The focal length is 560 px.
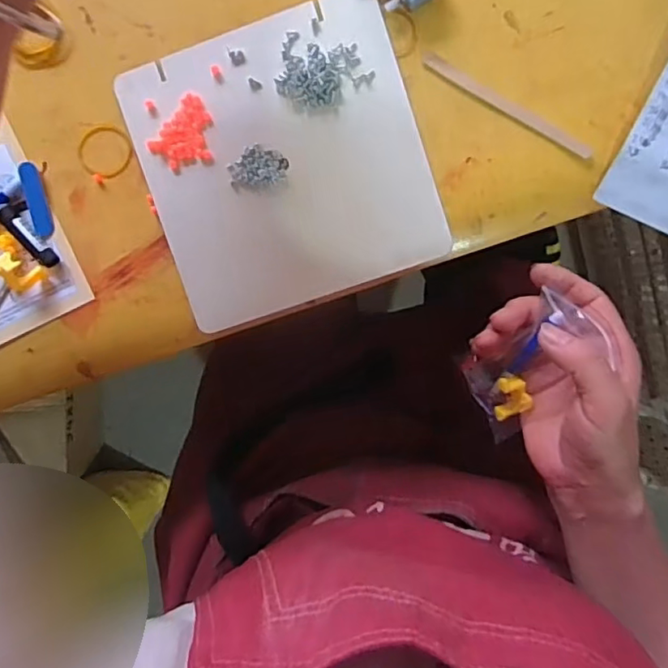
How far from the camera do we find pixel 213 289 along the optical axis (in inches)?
14.96

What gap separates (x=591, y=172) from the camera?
36.1 centimetres

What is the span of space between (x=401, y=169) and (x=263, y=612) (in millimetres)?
270

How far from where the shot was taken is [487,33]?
357mm

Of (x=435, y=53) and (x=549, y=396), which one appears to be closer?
(x=435, y=53)

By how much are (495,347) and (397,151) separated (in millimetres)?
148

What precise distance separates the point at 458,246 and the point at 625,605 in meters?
0.258

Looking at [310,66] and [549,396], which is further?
[549,396]

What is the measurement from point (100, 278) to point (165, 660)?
24.3cm

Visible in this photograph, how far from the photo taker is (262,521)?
0.449 m

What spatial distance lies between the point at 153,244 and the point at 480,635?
0.984 feet

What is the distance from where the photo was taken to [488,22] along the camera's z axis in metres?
0.356

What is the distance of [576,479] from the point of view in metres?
0.365

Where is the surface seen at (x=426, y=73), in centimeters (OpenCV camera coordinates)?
(5.9, -16.6, 35.8)

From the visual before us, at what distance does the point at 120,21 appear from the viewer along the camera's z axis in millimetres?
371

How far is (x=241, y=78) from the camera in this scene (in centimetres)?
36.4

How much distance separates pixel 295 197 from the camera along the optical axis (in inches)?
14.68

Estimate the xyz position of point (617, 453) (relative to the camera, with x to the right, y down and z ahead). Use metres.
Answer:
(0.174, 0.073, 0.345)

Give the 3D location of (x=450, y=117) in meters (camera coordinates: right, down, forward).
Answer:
(0.074, -0.139, 0.360)

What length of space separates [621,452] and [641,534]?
0.199 feet
